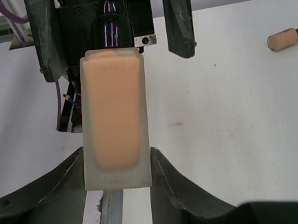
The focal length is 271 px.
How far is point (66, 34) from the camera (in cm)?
23.2
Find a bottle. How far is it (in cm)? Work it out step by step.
Pixel: (114, 119)
Edge pixels: (81, 93), (145, 89)
Size in the image = sqrt((145 - 81)**2 + (93 - 89)**2) = 64 px
Actual size ~ 3.1 cm
Distance from the camera = focal length * actual size / size in the image = 271 * 3.1 / 64 = 13.1 cm
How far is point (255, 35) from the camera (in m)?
0.66
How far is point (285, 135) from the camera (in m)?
0.47
